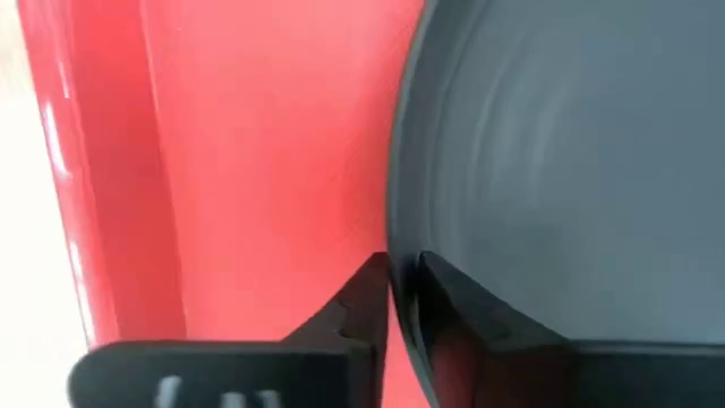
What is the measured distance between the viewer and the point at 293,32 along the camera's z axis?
113 millimetres

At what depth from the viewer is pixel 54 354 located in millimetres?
128

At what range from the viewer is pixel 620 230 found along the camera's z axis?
11.2 centimetres

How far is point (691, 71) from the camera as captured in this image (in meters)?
0.102

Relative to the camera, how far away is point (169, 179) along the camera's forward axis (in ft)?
0.389

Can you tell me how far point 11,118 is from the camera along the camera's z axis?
4.48 inches

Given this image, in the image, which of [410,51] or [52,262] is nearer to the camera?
[410,51]

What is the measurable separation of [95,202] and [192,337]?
0.057m

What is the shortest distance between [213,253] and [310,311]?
39 millimetres

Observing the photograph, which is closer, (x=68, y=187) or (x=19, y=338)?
(x=68, y=187)

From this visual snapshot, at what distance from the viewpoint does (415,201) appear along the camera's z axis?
10.5cm

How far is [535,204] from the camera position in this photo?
0.362 feet

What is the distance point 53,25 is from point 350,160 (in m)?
0.083

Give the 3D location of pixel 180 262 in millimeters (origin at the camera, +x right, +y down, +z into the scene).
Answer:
(-62, 19, 123)

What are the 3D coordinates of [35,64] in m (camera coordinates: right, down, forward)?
(-0.080, -0.035, 0.089)

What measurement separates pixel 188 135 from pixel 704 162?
0.517ft

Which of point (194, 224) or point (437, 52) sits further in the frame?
point (194, 224)

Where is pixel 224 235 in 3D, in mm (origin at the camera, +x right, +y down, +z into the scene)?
(-47, 10, 123)

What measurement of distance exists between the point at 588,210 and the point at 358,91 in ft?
0.262

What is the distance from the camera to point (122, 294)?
0.103m
